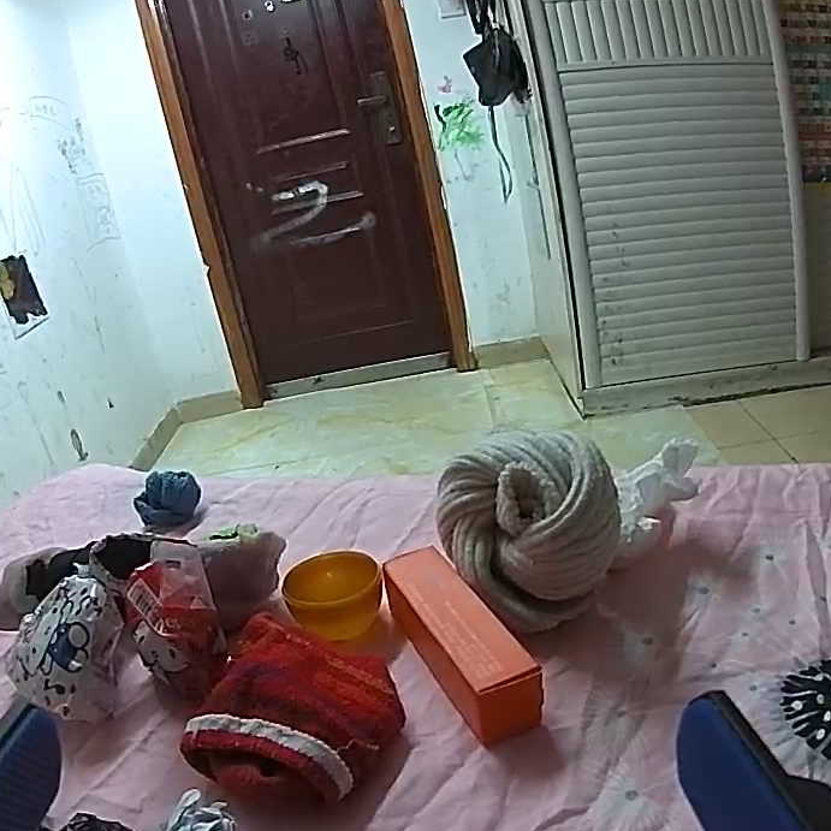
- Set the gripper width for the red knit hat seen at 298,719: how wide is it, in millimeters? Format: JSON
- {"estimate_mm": 57}
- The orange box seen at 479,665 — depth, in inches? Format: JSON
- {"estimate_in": 9.2}
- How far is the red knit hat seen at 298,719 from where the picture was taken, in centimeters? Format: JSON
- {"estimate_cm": 22.5}
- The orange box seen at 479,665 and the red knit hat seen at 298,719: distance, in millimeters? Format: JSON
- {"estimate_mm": 61}
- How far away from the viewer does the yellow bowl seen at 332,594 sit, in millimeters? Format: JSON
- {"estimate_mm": 314}
